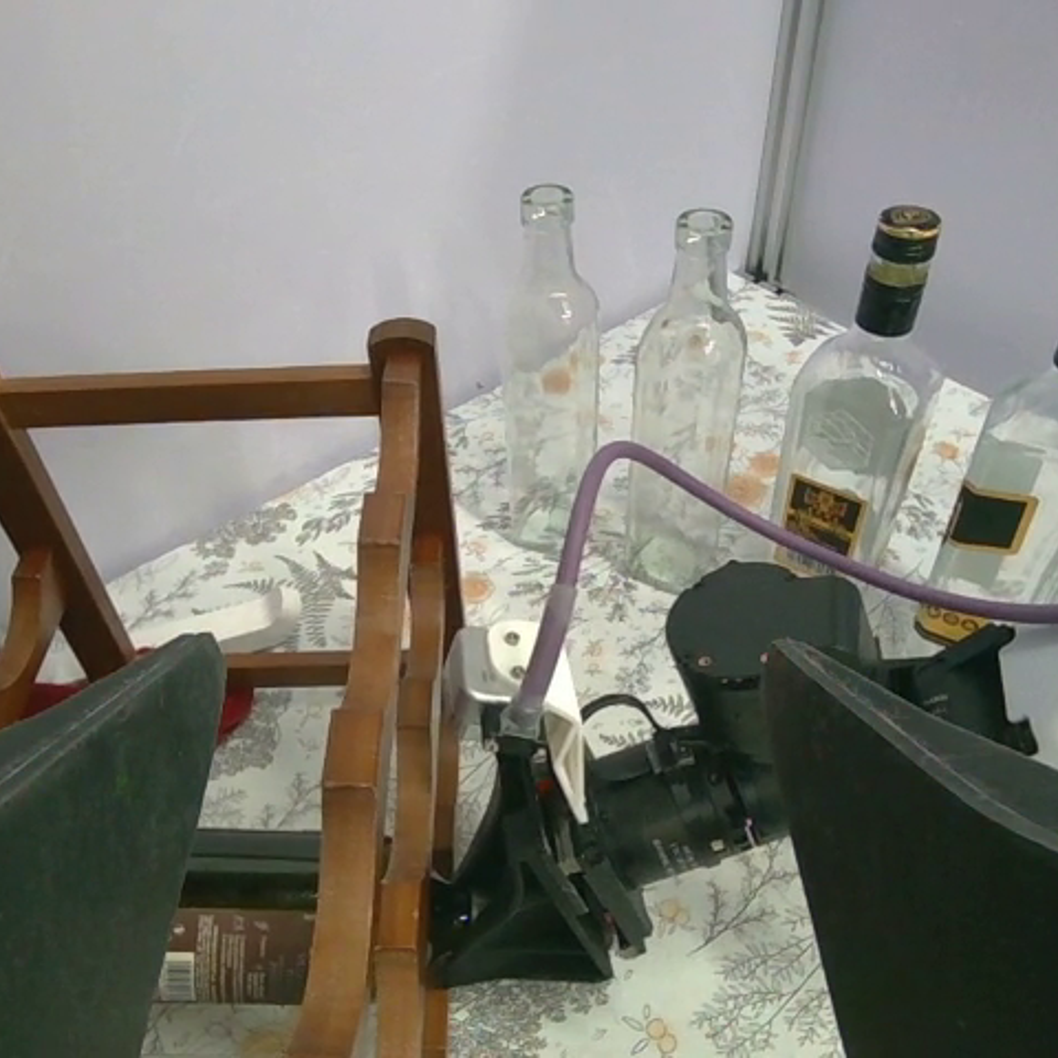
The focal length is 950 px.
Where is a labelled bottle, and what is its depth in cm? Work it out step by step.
Location: (865, 386)
Edge pixels: (812, 357), (933, 398)
Span in the image = sqrt((933 - 812)^2 + (398 - 357)^2) = 128 px
Real span: about 6.5 cm
Depth = focal length * real span / span in the image = 950 * 6.5 / 128 = 48.2 cm
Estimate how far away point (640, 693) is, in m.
0.598
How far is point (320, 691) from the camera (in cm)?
61.0
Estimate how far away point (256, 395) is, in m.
0.435
